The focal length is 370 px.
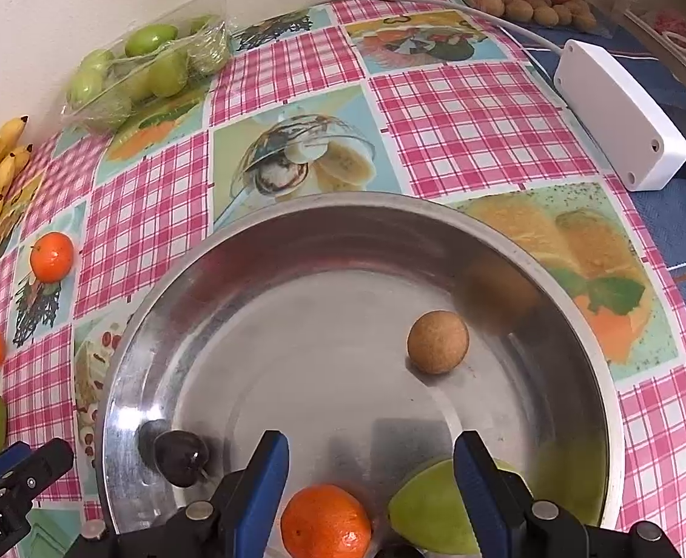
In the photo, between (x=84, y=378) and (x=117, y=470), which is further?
(x=84, y=378)

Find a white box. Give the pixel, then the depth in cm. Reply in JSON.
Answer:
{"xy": [622, 115], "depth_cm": 16.7}

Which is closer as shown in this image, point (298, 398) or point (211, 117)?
point (298, 398)

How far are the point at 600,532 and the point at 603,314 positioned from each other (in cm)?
12.8

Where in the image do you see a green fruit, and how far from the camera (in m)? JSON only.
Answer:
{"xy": [431, 513], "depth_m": 0.109}

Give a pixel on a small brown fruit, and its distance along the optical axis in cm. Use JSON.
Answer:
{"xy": [437, 341], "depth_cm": 14.6}

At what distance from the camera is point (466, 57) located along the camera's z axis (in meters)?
0.251

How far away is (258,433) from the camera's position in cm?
16.3

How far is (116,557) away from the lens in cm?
5.3

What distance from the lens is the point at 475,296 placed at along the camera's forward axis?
16.0cm

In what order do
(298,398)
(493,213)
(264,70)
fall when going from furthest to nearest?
(264,70), (493,213), (298,398)

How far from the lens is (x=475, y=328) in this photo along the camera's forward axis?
6.33 inches

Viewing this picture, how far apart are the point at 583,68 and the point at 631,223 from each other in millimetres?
115

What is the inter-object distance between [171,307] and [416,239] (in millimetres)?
123

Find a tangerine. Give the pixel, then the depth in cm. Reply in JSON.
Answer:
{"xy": [326, 528], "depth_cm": 11.3}

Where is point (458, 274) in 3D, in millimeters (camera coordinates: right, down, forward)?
(52, -3, 162)

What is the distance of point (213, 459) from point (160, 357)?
0.058m

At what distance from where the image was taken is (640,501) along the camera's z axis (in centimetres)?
11.0

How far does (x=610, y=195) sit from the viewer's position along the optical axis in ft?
0.596

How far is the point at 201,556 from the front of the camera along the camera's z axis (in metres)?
0.055

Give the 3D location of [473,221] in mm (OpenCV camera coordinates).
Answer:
(55, -26, 152)

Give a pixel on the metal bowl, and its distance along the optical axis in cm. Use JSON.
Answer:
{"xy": [310, 218], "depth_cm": 17.3}
